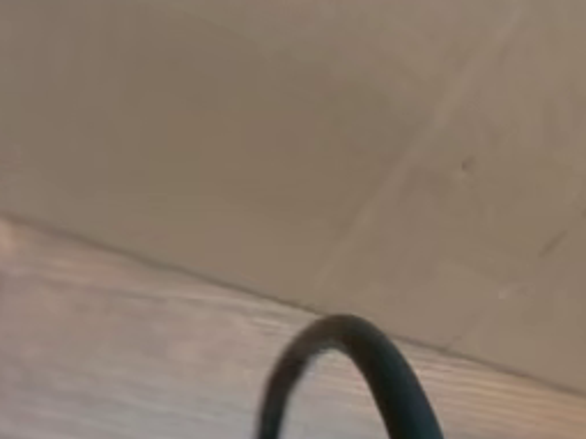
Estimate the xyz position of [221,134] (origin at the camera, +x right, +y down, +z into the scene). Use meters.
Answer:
(-0.044, -0.056, 0.532)

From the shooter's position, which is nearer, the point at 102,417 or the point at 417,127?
the point at 417,127

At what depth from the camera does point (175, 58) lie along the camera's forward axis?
491 mm

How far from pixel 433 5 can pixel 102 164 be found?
0.278 m

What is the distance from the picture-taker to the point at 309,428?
0.614 metres

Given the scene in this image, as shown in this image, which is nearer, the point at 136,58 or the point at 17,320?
the point at 136,58

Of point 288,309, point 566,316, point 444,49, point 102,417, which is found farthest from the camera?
point 288,309

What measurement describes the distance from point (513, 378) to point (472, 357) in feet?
0.162

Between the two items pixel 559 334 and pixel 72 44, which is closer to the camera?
pixel 72 44

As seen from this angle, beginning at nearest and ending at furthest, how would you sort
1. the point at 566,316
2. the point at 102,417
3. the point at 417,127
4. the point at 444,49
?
the point at 444,49, the point at 417,127, the point at 102,417, the point at 566,316

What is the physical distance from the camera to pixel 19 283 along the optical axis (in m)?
0.622

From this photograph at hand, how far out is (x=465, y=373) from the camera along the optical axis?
68.7 cm

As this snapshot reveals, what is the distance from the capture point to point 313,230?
59.3 cm

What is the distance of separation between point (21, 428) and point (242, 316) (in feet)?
0.603

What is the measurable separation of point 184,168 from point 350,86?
5.95 inches

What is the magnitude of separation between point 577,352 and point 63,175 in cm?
45.6

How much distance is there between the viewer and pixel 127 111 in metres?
0.536

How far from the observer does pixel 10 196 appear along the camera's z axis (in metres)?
0.633

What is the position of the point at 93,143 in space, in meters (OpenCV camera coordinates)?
(-0.133, -0.051, 0.567)

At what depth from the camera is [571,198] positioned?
50.7 cm

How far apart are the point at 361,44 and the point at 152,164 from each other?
0.639 feet

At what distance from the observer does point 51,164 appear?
592 millimetres

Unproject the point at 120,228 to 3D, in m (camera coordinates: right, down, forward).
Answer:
(-0.131, 0.009, 0.638)
